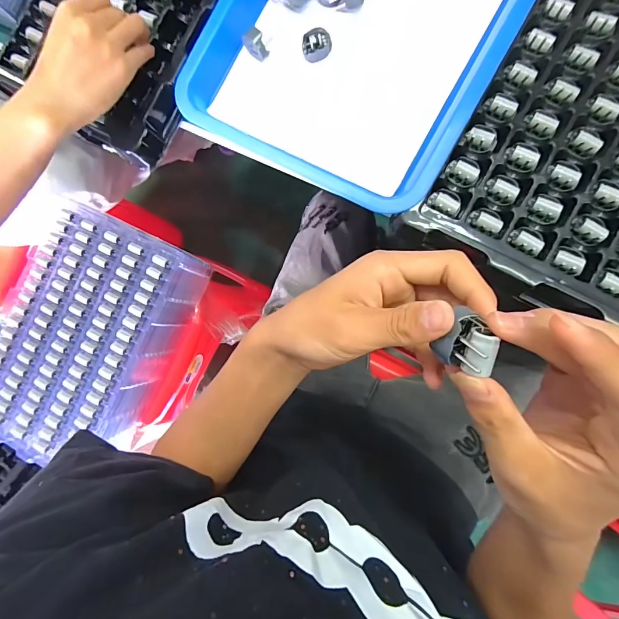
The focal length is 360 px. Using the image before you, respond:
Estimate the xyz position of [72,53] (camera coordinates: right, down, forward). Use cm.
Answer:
(-19.6, -21.1, 28.0)

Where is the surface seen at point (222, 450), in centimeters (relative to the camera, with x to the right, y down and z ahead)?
(-7.5, 11.9, 30.3)

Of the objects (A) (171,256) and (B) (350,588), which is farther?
(A) (171,256)

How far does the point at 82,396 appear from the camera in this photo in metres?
0.502

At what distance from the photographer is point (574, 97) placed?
1.042 ft

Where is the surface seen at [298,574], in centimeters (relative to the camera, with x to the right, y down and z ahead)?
(-0.7, 15.0, 20.6)

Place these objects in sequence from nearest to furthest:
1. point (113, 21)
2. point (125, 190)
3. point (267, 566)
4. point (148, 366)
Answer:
point (267, 566)
point (113, 21)
point (148, 366)
point (125, 190)

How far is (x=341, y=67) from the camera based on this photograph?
0.389 meters

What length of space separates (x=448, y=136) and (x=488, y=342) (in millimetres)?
226

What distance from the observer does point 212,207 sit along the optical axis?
1.089 meters

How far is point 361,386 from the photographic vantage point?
1.574ft

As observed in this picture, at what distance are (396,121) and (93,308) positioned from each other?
0.473 metres

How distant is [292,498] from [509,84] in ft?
1.322

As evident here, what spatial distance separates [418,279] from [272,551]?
0.178 meters

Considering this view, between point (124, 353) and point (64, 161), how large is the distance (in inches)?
13.87

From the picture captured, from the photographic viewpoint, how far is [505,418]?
171 mm

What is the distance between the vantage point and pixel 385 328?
0.187 meters

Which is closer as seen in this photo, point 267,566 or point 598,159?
point 267,566

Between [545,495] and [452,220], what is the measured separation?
0.219 m

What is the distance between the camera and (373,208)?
0.327 meters

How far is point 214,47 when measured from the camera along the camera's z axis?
348 mm

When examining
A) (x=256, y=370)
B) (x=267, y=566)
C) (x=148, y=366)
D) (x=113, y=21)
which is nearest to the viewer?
(x=267, y=566)

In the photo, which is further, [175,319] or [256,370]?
[175,319]
